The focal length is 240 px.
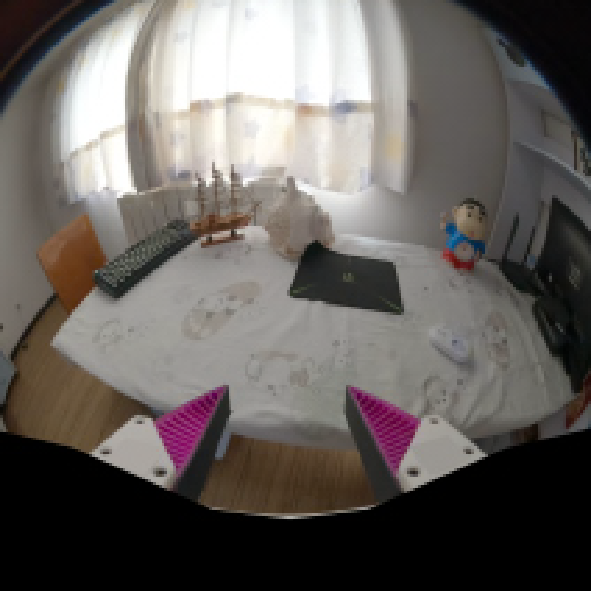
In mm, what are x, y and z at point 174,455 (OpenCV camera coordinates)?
(-48, 64, 72)

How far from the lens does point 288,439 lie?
1.017 feet

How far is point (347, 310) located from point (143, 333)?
16.12 inches

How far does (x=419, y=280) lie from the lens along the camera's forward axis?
57.4 centimetres

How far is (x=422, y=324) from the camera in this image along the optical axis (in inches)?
17.91

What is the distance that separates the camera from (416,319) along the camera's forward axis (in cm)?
46.7

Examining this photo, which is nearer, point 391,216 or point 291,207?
point 291,207

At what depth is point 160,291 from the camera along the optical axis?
0.503 meters

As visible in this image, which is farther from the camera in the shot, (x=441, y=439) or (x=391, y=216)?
(x=391, y=216)

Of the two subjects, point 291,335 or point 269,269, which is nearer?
point 291,335

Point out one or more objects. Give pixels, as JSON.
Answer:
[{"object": "monitor", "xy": [572, 266]}]

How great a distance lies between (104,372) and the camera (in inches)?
12.80

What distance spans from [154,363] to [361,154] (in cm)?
79.1

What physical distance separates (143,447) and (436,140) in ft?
3.491

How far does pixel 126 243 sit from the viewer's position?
121.7 centimetres

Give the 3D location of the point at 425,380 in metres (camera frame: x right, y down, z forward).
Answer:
(0.221, 0.144, 0.355)

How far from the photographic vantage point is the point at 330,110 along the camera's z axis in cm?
60.5

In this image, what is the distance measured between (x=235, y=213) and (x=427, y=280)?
1.842ft
